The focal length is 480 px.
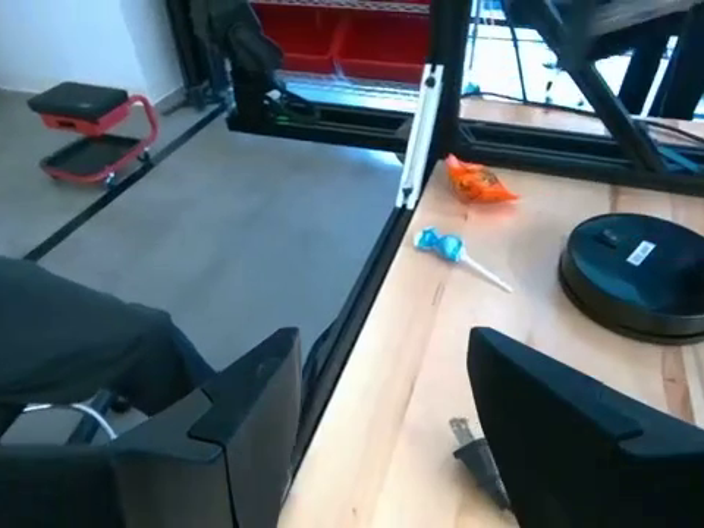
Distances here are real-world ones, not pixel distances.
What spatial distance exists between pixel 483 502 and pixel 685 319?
199 millimetres

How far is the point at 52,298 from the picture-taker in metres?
0.599

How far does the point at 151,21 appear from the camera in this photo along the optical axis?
2.515 meters

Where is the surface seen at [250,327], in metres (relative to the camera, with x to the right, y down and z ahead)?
(-0.314, 0.196, 1.463)

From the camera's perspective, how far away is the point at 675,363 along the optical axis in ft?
1.102

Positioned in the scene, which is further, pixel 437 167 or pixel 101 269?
pixel 101 269

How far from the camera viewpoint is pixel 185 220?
1894 millimetres

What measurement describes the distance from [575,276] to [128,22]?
2715 millimetres

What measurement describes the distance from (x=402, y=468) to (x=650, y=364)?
7.65 inches

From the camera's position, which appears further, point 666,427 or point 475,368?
point 475,368

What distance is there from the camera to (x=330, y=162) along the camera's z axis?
220.2cm

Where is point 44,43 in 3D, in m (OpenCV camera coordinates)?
(-1.718, -1.234, 2.611)

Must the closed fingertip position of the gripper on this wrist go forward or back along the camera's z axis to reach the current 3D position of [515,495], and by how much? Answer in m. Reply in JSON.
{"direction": "back", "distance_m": 0.025}

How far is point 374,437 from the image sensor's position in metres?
0.299

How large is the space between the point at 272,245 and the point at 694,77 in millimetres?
1311

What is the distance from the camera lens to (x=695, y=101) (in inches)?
34.35

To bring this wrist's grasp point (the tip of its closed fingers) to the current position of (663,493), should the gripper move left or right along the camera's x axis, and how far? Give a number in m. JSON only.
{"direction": "right", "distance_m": 0.024}

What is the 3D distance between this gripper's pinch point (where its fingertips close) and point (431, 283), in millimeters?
297

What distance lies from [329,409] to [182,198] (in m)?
1.878

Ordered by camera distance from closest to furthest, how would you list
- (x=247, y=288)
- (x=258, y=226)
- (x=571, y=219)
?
(x=571, y=219)
(x=247, y=288)
(x=258, y=226)

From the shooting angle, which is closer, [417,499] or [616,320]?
[417,499]

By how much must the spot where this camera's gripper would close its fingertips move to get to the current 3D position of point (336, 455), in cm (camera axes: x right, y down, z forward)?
(-1.9, 9.9, 18.2)

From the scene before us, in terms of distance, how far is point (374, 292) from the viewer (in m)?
0.395

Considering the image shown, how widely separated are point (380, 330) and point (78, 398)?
453 millimetres

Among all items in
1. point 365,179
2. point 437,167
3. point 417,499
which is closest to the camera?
point 417,499

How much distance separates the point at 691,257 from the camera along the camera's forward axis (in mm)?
369

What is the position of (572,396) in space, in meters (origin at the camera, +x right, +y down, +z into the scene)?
(0.033, 0.020, 0.071)
